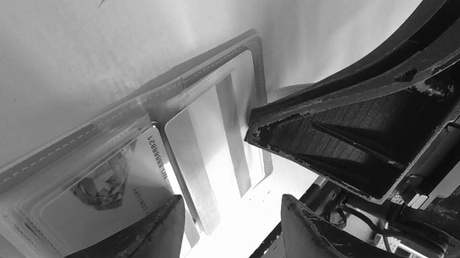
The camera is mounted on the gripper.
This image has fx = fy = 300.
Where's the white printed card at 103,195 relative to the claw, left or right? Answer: That's left.
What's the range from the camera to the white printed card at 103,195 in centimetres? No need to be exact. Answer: The depth is 11 centimeters.
